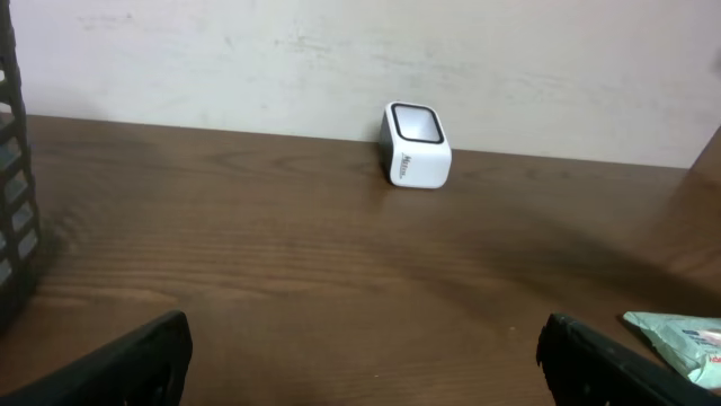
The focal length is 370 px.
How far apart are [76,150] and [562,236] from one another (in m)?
0.64

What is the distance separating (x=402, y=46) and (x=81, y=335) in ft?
1.73

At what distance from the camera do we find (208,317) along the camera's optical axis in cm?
28.7

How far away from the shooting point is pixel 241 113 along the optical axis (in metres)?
0.56

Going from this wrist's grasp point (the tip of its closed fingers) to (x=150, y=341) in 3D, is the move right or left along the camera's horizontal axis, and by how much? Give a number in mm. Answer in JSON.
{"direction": "left", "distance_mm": 46}

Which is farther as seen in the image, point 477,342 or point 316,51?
point 316,51

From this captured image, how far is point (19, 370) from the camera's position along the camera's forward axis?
0.23 metres

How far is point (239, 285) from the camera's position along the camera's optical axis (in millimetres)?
320

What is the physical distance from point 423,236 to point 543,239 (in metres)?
0.17

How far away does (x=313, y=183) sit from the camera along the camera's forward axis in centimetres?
49.0

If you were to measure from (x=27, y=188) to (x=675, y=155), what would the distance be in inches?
44.13

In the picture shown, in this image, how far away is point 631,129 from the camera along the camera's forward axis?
0.76m

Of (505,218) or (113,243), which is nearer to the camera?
(113,243)

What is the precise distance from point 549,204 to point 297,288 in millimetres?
435

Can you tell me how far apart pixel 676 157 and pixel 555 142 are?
0.35 metres

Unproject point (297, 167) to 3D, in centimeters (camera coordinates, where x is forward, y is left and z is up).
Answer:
(51.8, 9.3, 5.2)

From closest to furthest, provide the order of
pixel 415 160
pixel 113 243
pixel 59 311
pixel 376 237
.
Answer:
pixel 59 311, pixel 113 243, pixel 376 237, pixel 415 160

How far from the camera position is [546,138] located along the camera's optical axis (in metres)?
0.72

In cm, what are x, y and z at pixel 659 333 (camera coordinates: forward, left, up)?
(33.9, -27.8, -12.1)

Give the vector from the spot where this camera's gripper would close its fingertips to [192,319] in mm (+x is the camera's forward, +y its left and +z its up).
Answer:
(187, 132, -56)

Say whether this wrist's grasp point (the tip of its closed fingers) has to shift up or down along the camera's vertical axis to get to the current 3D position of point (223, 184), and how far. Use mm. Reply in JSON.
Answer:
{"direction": "up", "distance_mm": 58}

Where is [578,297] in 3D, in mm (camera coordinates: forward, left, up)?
(395, -234, -101)

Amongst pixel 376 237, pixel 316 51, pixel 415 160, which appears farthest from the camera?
pixel 316 51

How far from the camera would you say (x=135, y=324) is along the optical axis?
0.886 feet

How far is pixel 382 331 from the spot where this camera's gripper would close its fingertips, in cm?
22.6

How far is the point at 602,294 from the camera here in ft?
1.33
